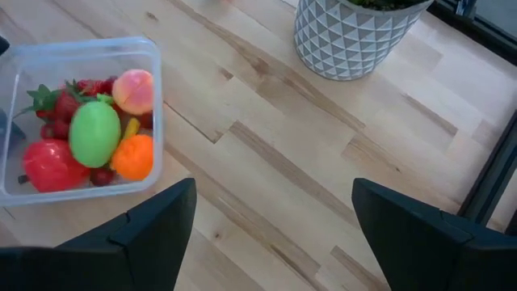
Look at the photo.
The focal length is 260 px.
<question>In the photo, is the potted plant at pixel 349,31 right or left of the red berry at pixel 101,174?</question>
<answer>right</answer>
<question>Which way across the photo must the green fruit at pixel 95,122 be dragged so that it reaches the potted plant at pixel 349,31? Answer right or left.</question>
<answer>right</answer>
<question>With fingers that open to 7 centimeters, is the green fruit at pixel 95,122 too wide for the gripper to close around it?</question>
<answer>no</answer>
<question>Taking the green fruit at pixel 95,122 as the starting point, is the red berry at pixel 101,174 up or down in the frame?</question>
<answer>down</answer>
